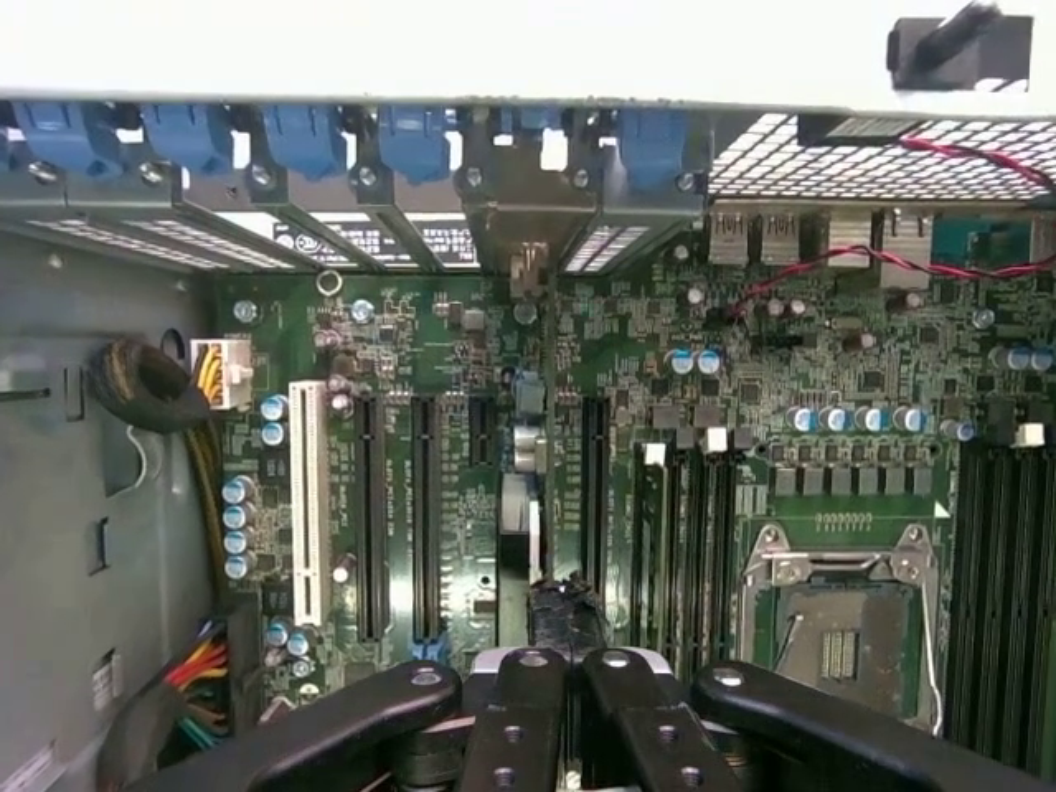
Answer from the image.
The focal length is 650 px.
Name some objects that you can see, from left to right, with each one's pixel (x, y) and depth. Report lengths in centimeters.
blue plastic latch: [66, 136], 10.9 cm
black cable bundle: [136, 381], 17.2 cm
blue plastic latch: [195, 137], 11.0 cm
multicolored wire bundle: [205, 725], 20.8 cm
multicolored wire bundle: [208, 367], 20.7 cm
white expansion slot: [307, 400], 22.2 cm
blue plastic latch: [309, 141], 11.1 cm
black memory slot: [370, 490], 23.6 cm
blue plastic latch: [413, 142], 11.1 cm
black memory slot: [424, 482], 23.8 cm
blue plastic latch: [439, 650], 23.9 cm
black memory slot: [482, 416], 23.2 cm
blue plastic latch: [532, 119], 11.6 cm
black memory slot: [594, 411], 22.9 cm
blue plastic latch: [650, 144], 11.3 cm
black memory slot: [721, 575], 24.2 cm
green motherboard: [773, 480], 24.0 cm
black memory slot: [1041, 599], 24.6 cm

